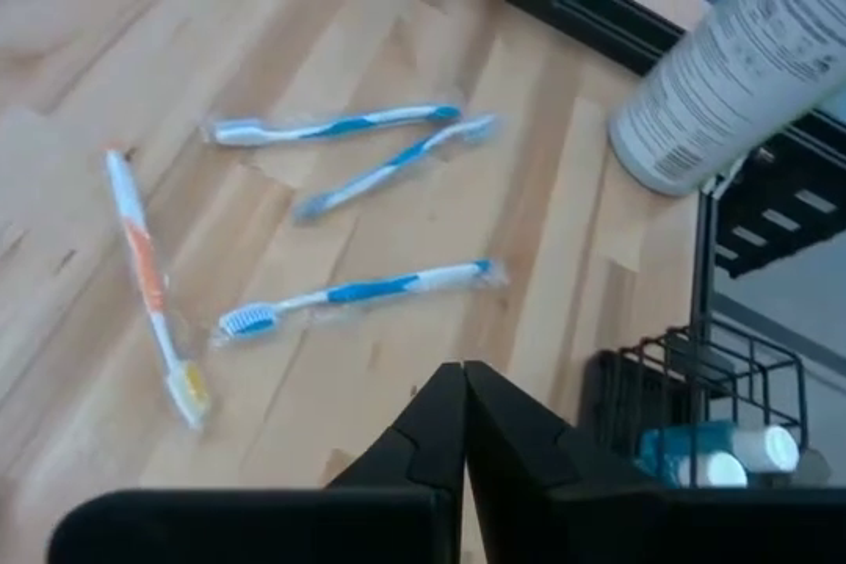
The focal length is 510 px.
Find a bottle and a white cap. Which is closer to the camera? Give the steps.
Bottle: pixel (773, 52), depth ≈ 32.4 cm
White cap: pixel (766, 448), depth ≈ 25.5 cm
Depths: 25.5 < 32.4
Answer: white cap
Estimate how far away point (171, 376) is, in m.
0.271
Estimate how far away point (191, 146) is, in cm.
33.3
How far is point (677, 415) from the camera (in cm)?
35.5
